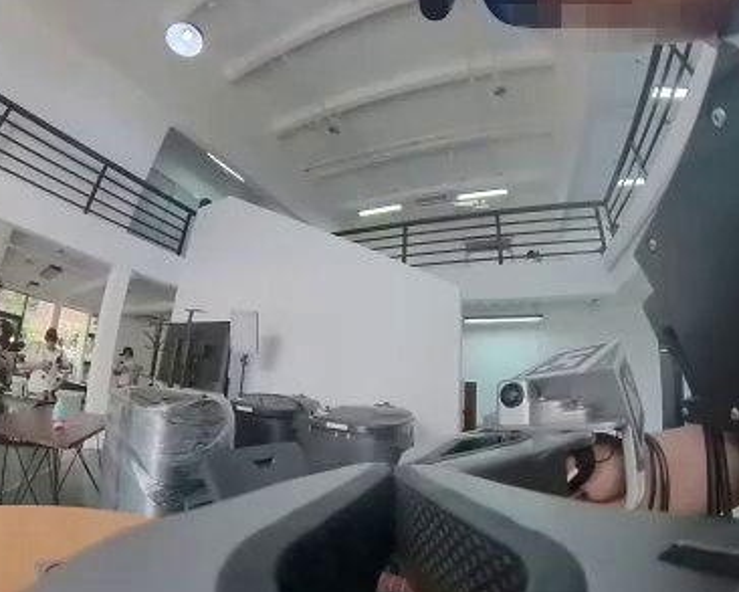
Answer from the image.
Query: So how far away from us is the point at column 134, row 261 in this picture? Use a full sentence.
Result: The range from the camera to the point at column 134, row 261 is 4.04m.
Query: So how far away from us is the point at column 336, row 89 in this picture? Use a full sentence.
Result: The range from the camera to the point at column 336, row 89 is 5.35m.
Query: So how far away from us is the point at column 146, row 188 in this picture? Use a full sentence.
Result: The range from the camera to the point at column 146, row 188 is 4.31m.
Query: So how far away from us is the point at column 418, row 249 in this picture? Use a full sentence.
Result: The range from the camera to the point at column 418, row 249 is 5.14m.
Query: So how far away from us is the point at column 392, row 57 in this picture? Use a full sentence.
Result: The range from the camera to the point at column 392, row 57 is 4.61m.
Query: So how far away from us is the point at column 536, row 138 in this picture? Use a full sentence.
Result: The range from the camera to the point at column 536, row 138 is 5.58m.
Query: Can you tell how far the point at column 392, row 136 is from the camera? Use a full sentence.
Result: The point at column 392, row 136 has a depth from the camera of 6.24m.
